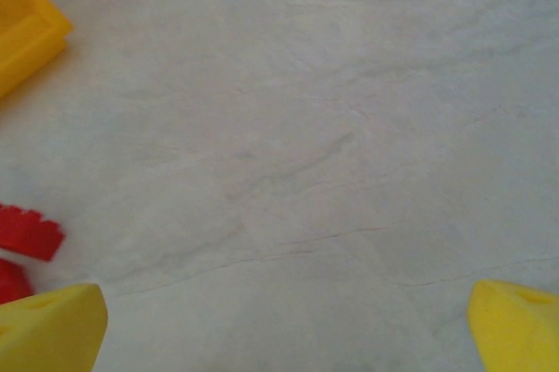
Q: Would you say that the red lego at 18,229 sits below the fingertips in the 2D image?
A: No.
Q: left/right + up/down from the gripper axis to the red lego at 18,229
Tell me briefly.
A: Go 6.1 inches to the left and 2.2 inches down.
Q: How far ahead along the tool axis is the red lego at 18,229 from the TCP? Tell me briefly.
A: 4.1 inches from the fingertips.
